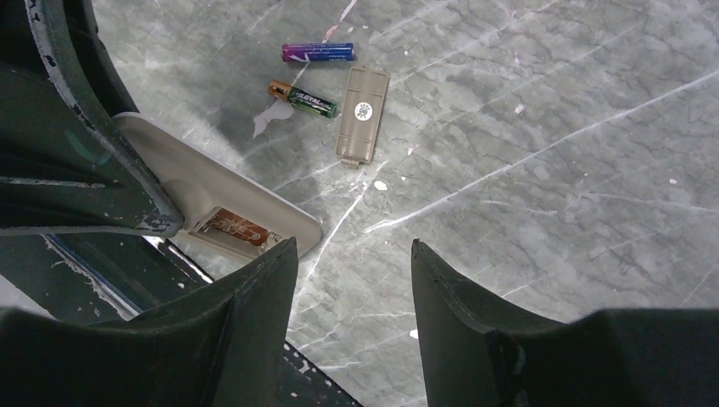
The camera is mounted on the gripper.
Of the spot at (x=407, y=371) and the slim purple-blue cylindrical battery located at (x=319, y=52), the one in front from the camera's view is the slim purple-blue cylindrical battery located at (x=319, y=52).
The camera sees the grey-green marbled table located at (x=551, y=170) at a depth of 22.1 cm.
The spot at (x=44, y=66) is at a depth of 10.4 cm.
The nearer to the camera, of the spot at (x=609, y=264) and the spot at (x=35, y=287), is the spot at (x=609, y=264).
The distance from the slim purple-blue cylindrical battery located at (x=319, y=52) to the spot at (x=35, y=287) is 28.7 cm.
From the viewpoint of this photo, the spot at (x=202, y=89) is 24.1 cm away.
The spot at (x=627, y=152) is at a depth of 21.4 cm.
